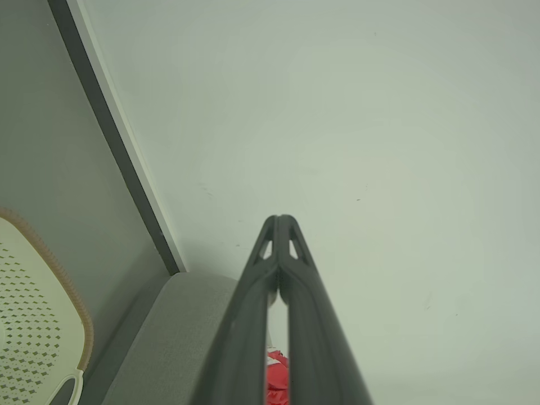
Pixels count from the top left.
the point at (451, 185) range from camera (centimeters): 48.8
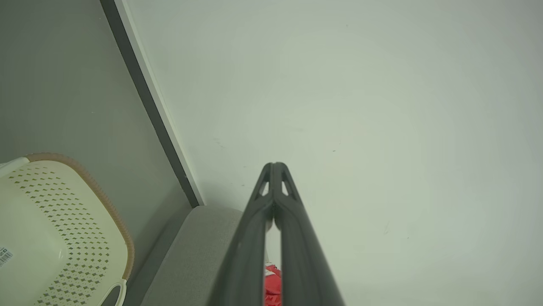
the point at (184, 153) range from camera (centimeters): 66.0
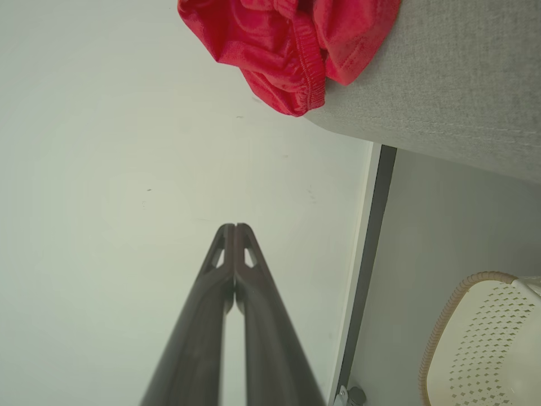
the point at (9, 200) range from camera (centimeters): 52.2
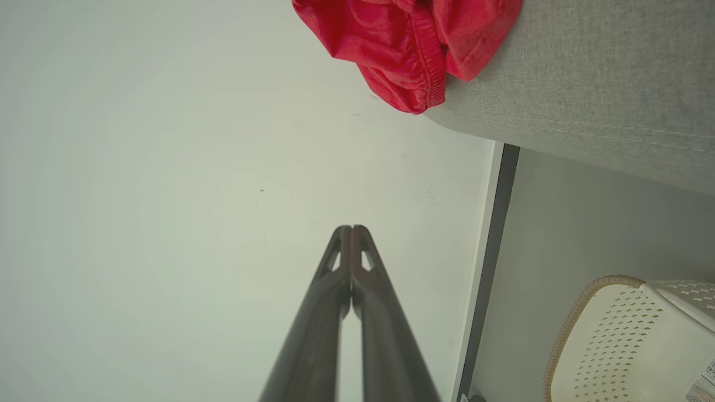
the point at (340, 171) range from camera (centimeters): 61.5
